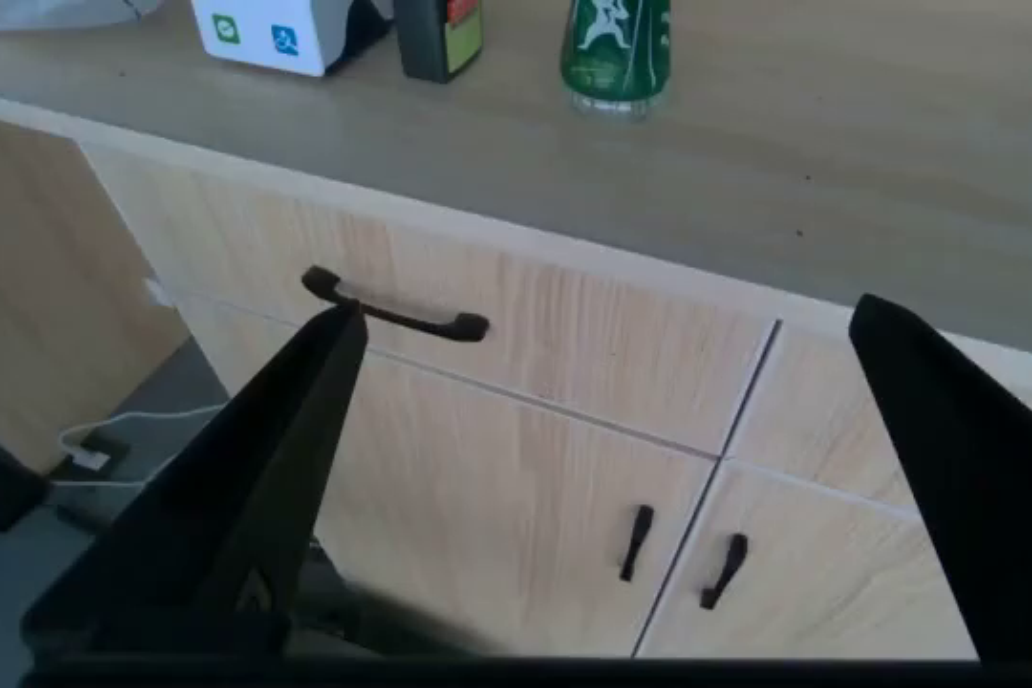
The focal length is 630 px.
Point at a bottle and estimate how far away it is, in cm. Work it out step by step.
Pixel: (616, 54)
Edges: (560, 58), (669, 58)
Apparent span = 669 - 560 = 109 px
Real span ≈ 6.7 cm
Depth = focal length * real span / apparent span = 630 * 6.7 / 109 = 38.7 cm
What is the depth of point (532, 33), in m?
0.46
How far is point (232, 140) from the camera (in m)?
0.37
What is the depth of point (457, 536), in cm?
70.4
